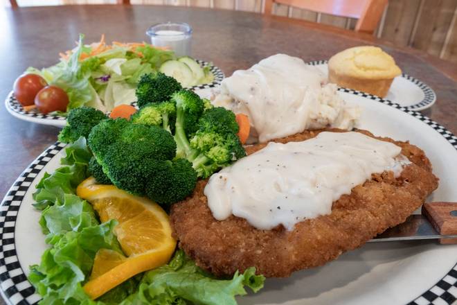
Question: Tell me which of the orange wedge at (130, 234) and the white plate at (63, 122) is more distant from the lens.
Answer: The white plate

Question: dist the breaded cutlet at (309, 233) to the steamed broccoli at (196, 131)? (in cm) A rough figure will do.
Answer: 11 cm

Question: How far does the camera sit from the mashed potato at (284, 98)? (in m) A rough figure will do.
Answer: 0.41 m

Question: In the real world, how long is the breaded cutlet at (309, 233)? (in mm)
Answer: 157 mm

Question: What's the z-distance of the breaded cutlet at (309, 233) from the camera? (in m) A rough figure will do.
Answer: 0.31 m

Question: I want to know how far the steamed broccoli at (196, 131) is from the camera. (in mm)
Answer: 371 mm

